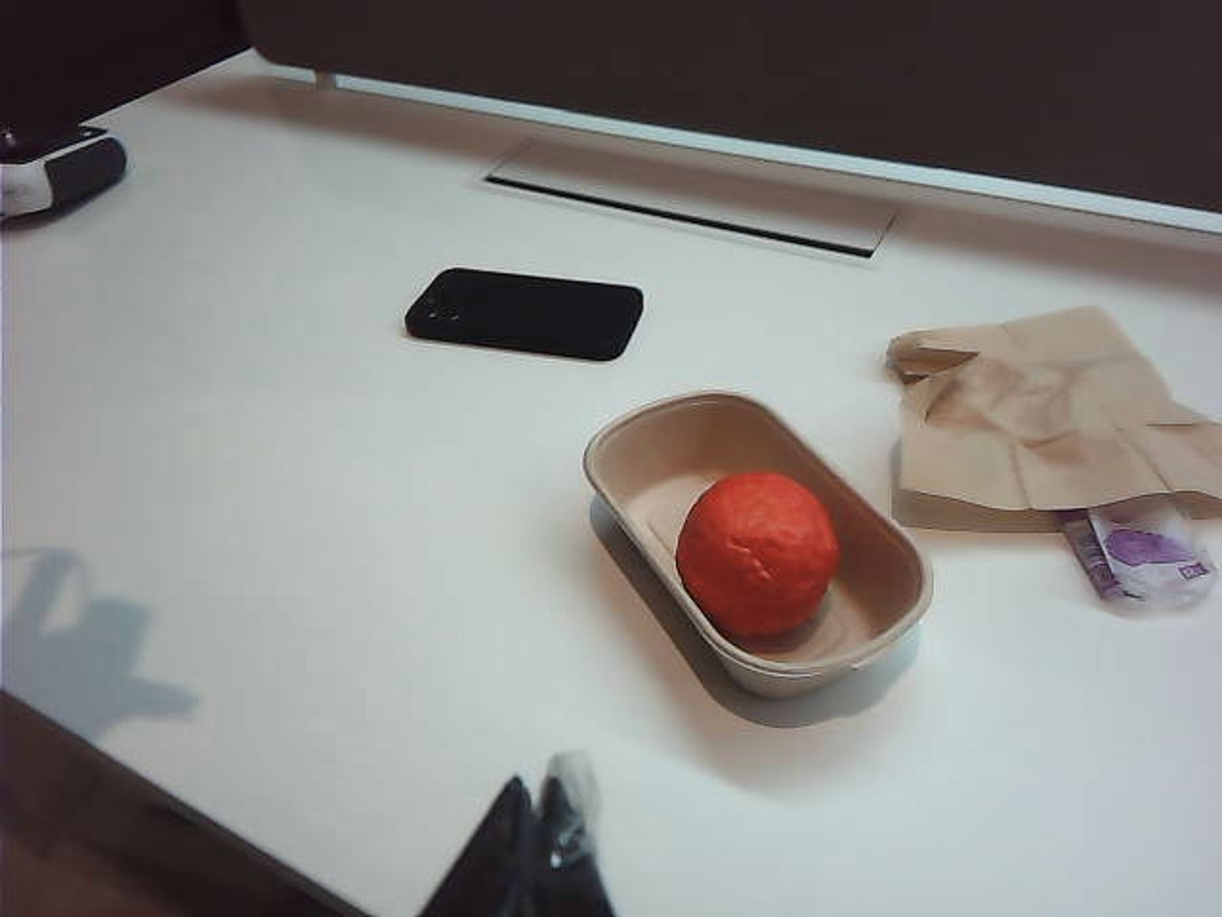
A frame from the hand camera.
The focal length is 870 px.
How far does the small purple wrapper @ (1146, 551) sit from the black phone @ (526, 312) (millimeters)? about 411 millimeters
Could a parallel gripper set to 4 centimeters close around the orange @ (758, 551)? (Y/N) N
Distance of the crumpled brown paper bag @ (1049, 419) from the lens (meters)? about 0.493 meters
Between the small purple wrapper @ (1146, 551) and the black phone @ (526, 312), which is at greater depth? the black phone
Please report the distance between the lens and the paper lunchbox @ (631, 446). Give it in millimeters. about 477 millimeters
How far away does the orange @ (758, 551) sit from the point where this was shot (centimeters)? about 37.8 centimeters
